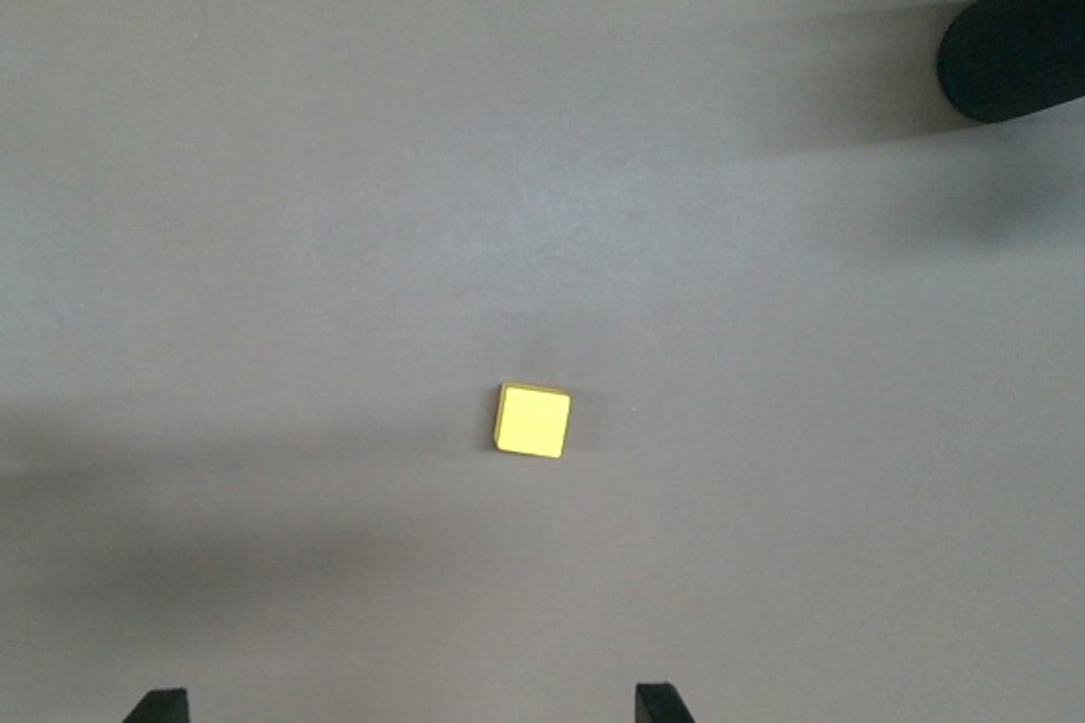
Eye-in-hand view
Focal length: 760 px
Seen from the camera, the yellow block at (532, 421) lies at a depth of 590 mm.
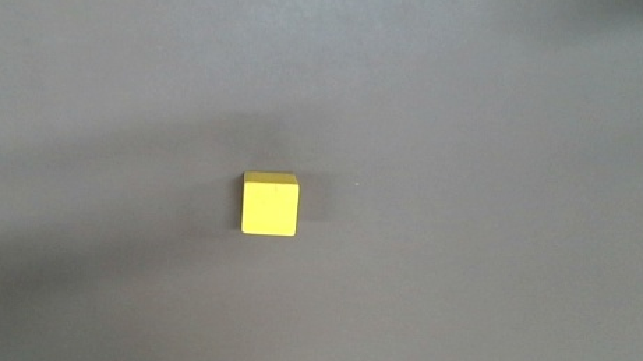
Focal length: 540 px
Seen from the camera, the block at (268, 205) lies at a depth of 497 mm.
